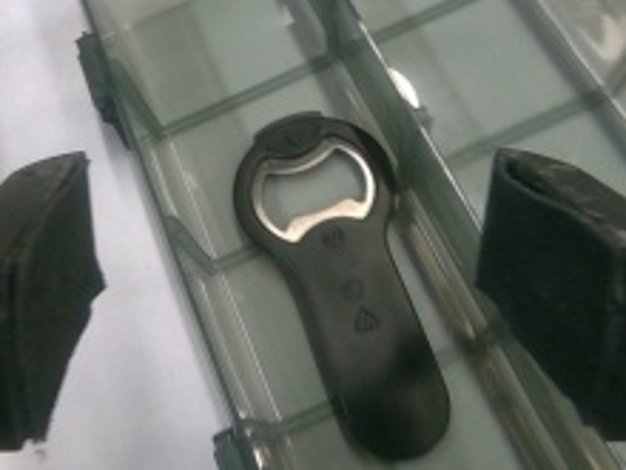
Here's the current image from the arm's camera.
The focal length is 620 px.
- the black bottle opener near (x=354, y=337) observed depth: 16.3 cm
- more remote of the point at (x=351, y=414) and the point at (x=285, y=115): The point at (x=285, y=115)
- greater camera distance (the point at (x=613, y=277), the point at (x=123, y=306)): The point at (x=123, y=306)
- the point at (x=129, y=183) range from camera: 19.2 cm
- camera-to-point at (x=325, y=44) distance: 20.0 cm
